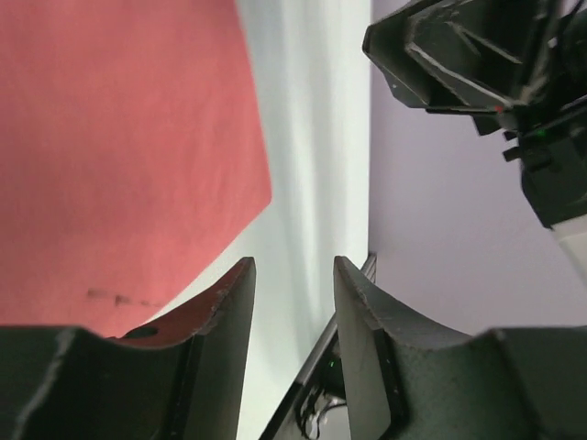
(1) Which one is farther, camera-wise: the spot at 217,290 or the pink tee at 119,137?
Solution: pink tee at 119,137
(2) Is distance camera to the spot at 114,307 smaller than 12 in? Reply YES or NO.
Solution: YES
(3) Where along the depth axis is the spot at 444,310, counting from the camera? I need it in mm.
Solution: 809
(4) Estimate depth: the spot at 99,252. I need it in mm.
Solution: 182
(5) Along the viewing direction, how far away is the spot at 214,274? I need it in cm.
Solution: 29.8
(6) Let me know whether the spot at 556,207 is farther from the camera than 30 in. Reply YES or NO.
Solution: NO
